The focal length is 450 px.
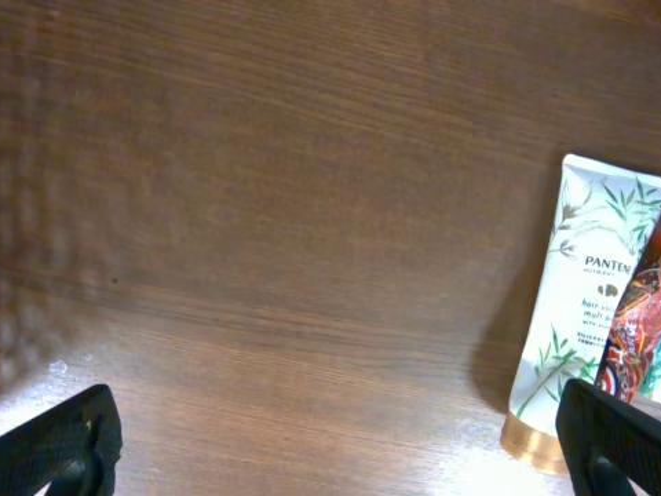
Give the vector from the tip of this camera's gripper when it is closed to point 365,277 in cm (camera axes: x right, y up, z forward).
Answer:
(2.4, 1.2, 23.2)

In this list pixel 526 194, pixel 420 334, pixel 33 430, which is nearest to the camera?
pixel 33 430

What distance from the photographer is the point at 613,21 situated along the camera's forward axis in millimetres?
288

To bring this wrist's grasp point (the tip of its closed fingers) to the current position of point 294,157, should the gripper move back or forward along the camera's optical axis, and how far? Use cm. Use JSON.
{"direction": "forward", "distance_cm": 21.6}

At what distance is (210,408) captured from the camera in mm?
352

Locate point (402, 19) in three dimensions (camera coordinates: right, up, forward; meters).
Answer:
(0.048, 0.150, 0.292)

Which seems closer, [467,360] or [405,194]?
[405,194]

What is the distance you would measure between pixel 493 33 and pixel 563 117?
0.075m

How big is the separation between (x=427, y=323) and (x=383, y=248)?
6.7cm

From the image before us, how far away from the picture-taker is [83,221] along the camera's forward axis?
324 millimetres

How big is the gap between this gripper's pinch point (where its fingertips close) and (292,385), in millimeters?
263

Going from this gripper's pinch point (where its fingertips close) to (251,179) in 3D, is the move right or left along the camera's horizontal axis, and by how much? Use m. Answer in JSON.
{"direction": "left", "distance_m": 0.057}

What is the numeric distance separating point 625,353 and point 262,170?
0.284 m

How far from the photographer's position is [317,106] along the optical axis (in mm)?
304

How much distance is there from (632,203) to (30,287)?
43.0cm

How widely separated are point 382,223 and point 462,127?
86 millimetres

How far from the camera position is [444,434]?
353mm

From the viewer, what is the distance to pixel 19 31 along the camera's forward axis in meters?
0.299

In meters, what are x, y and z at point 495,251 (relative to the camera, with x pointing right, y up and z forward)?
(0.120, -0.003, 0.322)

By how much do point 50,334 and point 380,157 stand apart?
0.919 ft

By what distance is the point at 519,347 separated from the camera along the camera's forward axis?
33.6 centimetres

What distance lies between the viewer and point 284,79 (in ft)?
0.988

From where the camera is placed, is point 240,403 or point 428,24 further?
point 240,403

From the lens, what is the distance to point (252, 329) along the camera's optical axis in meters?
0.338

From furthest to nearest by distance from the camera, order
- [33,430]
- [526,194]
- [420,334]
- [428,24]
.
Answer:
[420,334] → [526,194] → [428,24] → [33,430]

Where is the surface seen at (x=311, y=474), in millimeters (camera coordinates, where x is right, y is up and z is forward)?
(-15, -185, 363)
